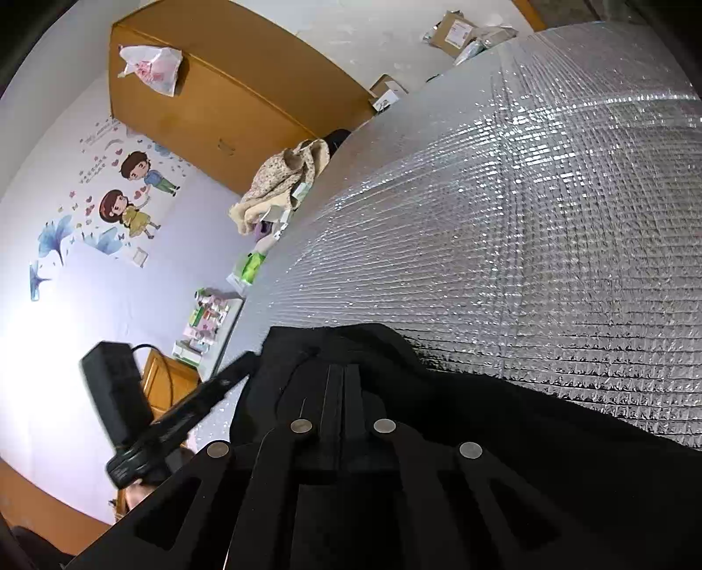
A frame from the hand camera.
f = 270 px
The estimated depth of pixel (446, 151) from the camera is 20.5 centimetres.
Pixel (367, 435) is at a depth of 7.4 centimetres.
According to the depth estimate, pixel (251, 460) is 6.4 centimetres from the camera.
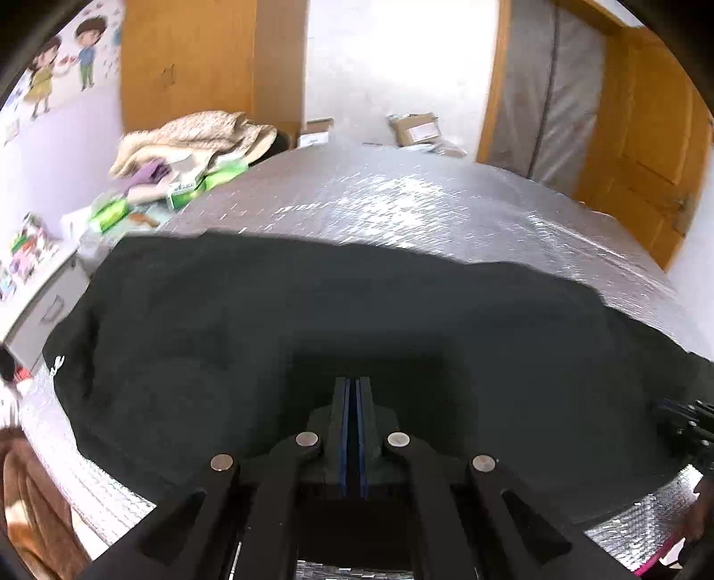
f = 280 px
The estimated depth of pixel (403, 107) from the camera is 108.5 centimetres.
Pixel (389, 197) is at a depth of 30.3 centimetres.
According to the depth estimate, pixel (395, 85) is 100.6 centimetres from the camera.
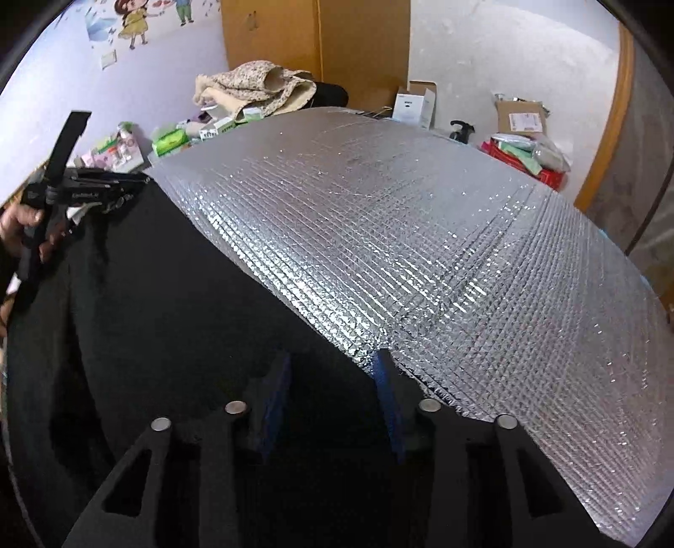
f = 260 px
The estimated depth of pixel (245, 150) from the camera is 28.3 centimetres.
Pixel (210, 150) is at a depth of 30.1 centimetres.
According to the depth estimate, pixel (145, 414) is 10.3 centimetres from the camera.
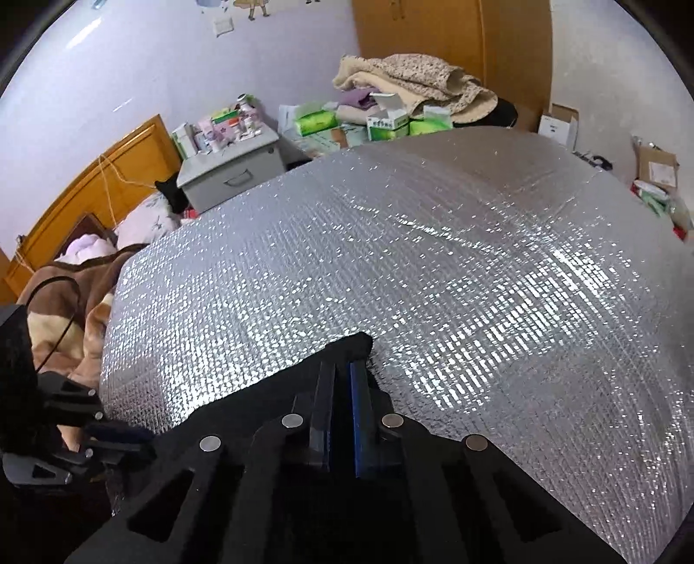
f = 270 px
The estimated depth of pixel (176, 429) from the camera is 12.2 centimetres.
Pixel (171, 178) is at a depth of 87.9 centimetres.
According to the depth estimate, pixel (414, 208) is 21.6 centimetres from the camera.
